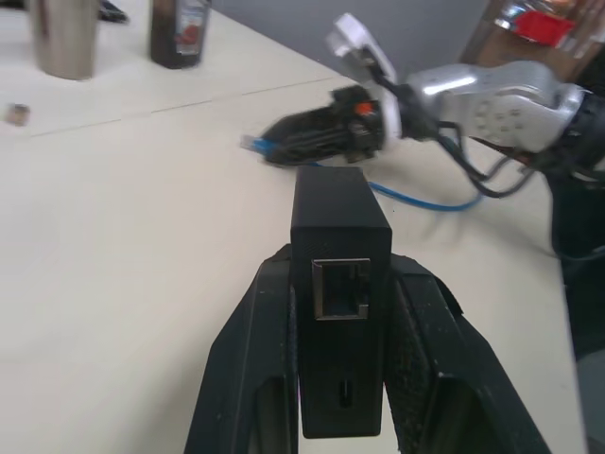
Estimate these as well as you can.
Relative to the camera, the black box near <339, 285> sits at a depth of 2.9 in.
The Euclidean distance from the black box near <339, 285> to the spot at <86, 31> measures 14.5 in.
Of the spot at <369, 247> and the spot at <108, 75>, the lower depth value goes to the spot at <369, 247>.
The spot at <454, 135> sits 13.2 in from the camera.
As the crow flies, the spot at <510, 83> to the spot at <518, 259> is 6.3 in.
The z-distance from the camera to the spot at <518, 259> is 13.8 in.
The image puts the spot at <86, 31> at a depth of 12.7 in.
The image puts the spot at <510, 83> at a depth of 11.5 in.
